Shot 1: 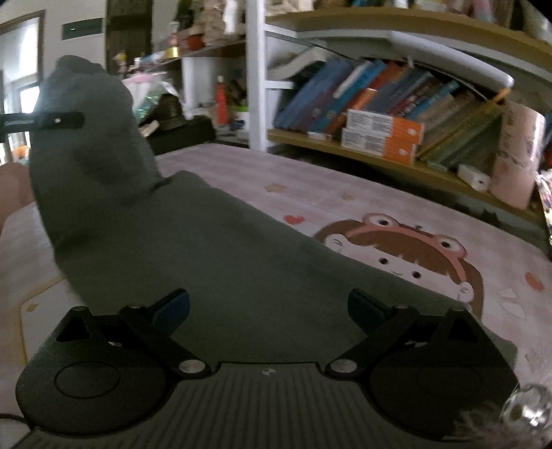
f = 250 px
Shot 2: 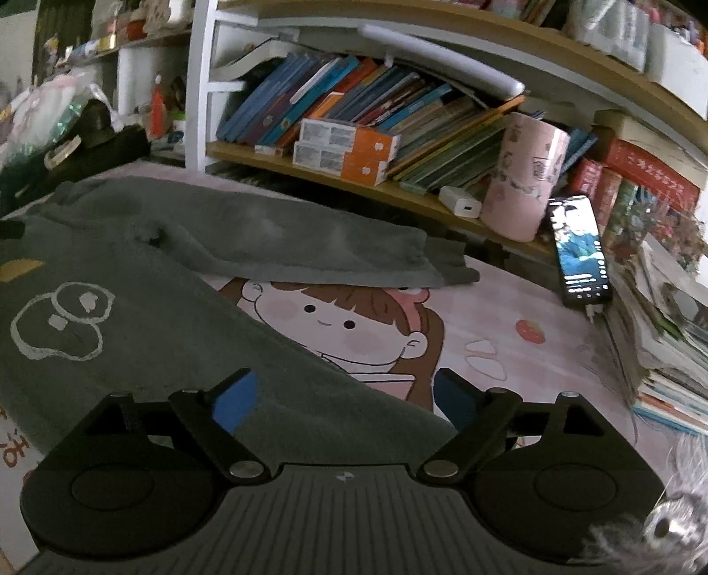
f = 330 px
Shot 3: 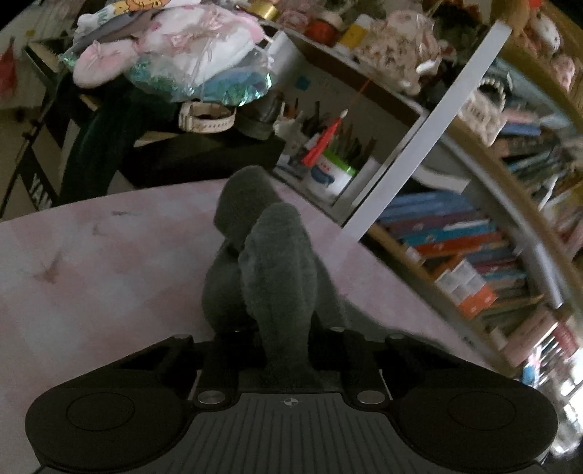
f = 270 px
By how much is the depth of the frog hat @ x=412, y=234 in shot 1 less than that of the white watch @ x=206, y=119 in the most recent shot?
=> 8.1 cm
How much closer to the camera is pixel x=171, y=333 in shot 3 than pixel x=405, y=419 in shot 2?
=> 3.5 cm
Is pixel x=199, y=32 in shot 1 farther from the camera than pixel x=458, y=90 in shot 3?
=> yes
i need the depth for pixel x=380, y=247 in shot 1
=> around 25.5 cm
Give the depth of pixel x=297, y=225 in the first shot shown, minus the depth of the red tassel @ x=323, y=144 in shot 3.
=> -21.8 cm
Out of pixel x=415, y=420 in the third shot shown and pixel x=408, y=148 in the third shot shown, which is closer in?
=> pixel x=415, y=420 in the third shot shown
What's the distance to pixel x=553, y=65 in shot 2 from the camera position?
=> around 32.6 cm
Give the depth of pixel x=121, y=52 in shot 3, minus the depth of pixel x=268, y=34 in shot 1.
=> -24.9 cm
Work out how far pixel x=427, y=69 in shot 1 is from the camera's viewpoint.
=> around 33.6 cm
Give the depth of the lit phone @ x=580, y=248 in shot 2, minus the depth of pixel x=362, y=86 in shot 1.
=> -8.6 cm
